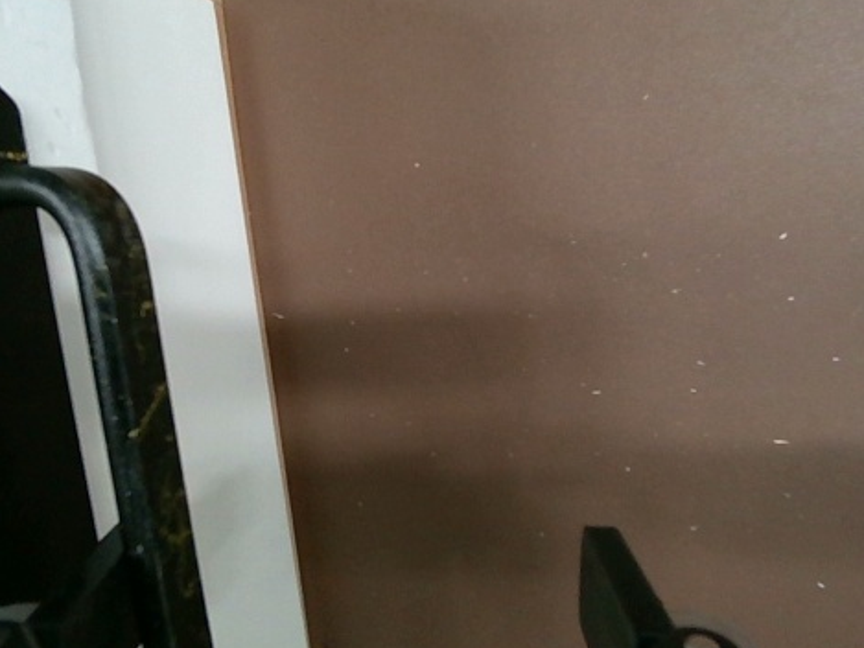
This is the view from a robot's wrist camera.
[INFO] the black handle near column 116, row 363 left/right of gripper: left
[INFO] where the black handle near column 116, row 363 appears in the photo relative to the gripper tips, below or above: above
